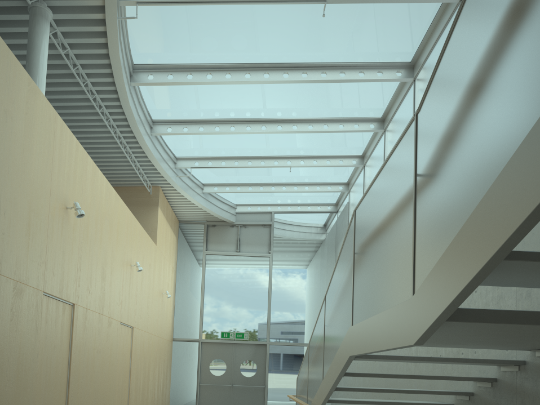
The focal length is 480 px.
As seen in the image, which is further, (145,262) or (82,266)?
(145,262)

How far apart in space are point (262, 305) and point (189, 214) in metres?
3.32

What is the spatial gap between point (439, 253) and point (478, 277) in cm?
42

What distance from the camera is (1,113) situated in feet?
15.4

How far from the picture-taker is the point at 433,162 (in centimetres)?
244

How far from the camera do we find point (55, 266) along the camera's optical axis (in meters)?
5.58

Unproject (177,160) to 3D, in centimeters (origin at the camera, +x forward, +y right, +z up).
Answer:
(1158, -211, 89)

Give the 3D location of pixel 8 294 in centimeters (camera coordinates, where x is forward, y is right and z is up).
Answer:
(447, -248, -84)

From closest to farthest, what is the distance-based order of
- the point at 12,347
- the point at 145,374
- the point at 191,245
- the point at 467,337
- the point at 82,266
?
the point at 467,337 < the point at 12,347 < the point at 82,266 < the point at 145,374 < the point at 191,245

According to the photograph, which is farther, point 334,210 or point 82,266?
point 334,210

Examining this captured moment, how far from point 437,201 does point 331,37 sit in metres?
5.95

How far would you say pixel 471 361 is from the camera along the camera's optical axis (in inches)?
155

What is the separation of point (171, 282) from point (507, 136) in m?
12.2

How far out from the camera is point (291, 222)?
1479cm

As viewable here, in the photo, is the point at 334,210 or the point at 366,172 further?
the point at 334,210

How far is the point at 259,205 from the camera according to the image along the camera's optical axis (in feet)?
48.9

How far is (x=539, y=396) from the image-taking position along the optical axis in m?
3.66

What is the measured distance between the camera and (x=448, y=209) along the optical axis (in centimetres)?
216

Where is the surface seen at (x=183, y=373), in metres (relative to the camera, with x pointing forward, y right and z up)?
(13.12, -2.52, -4.80)

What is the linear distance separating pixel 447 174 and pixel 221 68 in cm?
664

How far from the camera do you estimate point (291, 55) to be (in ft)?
26.8

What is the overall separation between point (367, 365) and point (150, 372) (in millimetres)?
4912

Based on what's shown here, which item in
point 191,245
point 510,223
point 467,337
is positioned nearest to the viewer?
point 510,223
